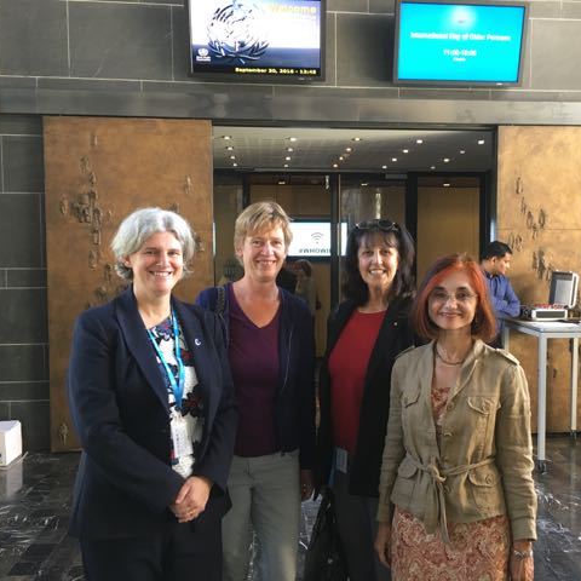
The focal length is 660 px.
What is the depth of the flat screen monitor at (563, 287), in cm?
550.0
